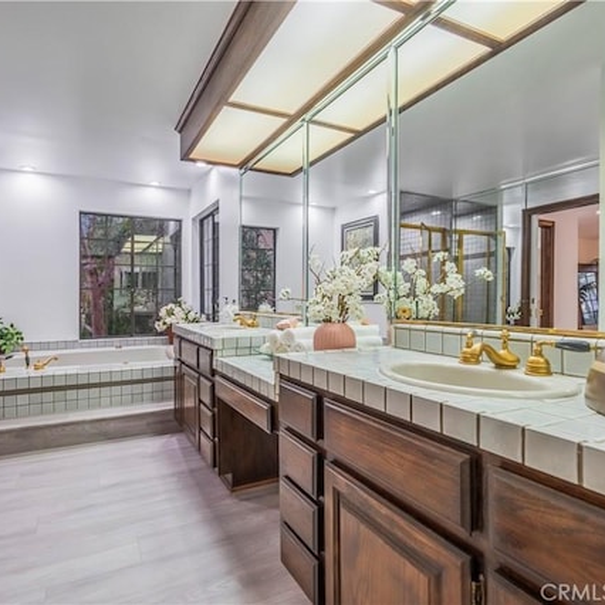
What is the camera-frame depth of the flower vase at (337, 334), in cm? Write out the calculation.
Edges: (312, 337), (355, 335)
Actual size across the line of sight ≈ 19.0 cm
Size in the image = √((355 − 312)² + (337 − 335)²) = 43 px
Focal length ≈ 390 px
Depth = focal length × actual size ÷ size in the image = 390 × 19.0 ÷ 43 = 172.3 cm
